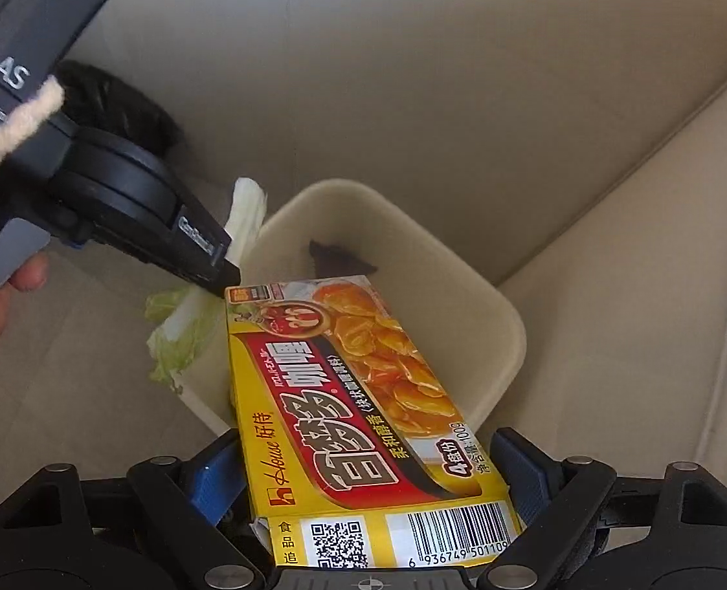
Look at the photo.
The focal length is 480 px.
The surface at [431, 187] — depth? (in cm) Reply in plain English. -> Roughly 47.5 centimetres.
Say how far the surface at [426, 431] is from the surface at [381, 39]. (in cm) Reply in plain English. -> approx 31.2 centimetres
distance camera the surface at [355, 25]
(in cm) Reply in plain English. -> 33.2 centimetres, roughly.
